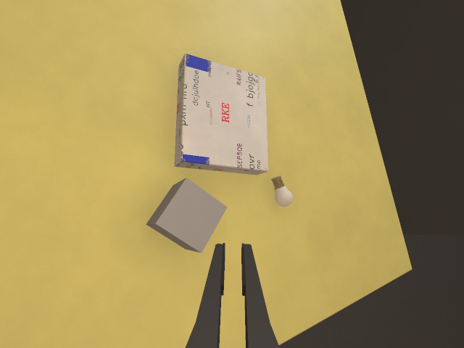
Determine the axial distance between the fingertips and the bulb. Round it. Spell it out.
Thirteen centimetres
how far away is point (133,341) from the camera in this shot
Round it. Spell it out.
Twenty-one centimetres
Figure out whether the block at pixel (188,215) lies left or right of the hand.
Left
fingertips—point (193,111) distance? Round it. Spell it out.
Fifteen centimetres
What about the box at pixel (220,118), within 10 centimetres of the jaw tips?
No
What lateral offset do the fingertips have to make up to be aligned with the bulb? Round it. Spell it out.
Right by five centimetres
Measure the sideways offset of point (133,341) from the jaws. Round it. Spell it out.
Left by eight centimetres
